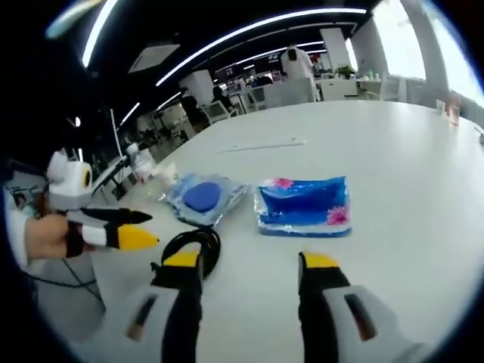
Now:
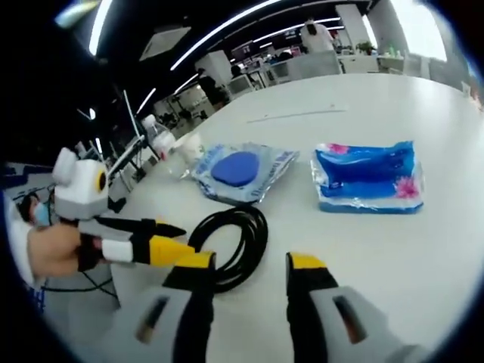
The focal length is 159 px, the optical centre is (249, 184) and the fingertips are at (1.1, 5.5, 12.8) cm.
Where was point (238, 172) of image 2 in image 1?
[203, 200]
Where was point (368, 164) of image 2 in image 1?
[302, 197]
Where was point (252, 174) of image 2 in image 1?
[214, 202]
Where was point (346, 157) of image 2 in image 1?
[285, 192]
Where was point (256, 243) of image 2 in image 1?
[210, 258]
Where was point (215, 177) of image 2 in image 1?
[185, 203]
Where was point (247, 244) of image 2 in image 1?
[204, 257]
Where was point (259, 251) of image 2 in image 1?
[211, 265]
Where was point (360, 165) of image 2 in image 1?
[296, 198]
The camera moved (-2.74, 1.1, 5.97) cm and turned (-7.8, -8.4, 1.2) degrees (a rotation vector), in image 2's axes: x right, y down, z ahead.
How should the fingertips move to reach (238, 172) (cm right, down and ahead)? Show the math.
In image 1: (203, 200)
Lens distortion: too large to triangulate
Depth by eye ≈ 25.8 cm
Right of the camera ≈ -1.7 cm
Down from the camera ≈ -1.8 cm
From the fingertips = (right, down, depth) − fingertips = (-1.7, -1.8, 25.8) − (1.1, 5.5, 12.8) = (-2.8, -7.3, 13.0) cm
Would closing now pinch that exact spot? no
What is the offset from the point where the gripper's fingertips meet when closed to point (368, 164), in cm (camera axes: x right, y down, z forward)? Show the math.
In image 1: (302, 197)
Lens distortion: too large to triangulate
Depth by eye ≈ 13.8 cm
Right of the camera ≈ 13.2 cm
Down from the camera ≈ -2.2 cm
From the fingertips = (right, down, depth) − fingertips = (13.2, -2.2, 13.8) − (1.1, 5.5, 12.8) = (12.1, -7.7, 1.0) cm
Would closing now pinch that exact spot? no
